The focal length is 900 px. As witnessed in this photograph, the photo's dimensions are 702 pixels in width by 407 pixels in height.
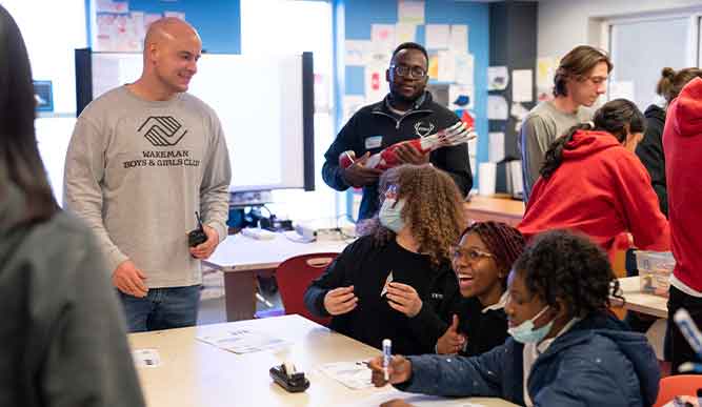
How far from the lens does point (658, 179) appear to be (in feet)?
14.3

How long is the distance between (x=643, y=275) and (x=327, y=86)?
163 inches

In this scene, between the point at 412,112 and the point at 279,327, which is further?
the point at 412,112

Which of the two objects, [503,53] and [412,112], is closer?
[412,112]

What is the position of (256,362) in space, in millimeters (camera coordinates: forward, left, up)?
(2449, 258, -433)

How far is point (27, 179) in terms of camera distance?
78 cm

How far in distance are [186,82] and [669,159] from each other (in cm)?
157

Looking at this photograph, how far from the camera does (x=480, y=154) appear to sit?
7895mm

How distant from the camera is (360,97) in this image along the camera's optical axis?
23.7ft

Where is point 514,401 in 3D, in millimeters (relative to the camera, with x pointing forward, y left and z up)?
(2109, -382, -464)

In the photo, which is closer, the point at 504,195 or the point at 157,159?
the point at 157,159

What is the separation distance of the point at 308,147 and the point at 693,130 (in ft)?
9.44

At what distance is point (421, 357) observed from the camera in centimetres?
215

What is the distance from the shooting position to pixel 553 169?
10.9ft

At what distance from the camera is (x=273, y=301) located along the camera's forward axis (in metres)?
6.11

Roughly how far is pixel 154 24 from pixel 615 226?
1747mm

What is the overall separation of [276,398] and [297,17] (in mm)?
5211

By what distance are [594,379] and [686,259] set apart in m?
1.09

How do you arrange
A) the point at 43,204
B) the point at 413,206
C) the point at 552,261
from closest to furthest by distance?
1. the point at 43,204
2. the point at 552,261
3. the point at 413,206

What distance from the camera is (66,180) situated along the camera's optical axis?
2881 millimetres

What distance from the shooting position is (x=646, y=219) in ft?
10.2

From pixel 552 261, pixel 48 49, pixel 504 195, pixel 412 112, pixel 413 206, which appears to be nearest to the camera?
pixel 552 261

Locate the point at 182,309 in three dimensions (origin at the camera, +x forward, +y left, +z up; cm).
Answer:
(302, 56, -36)
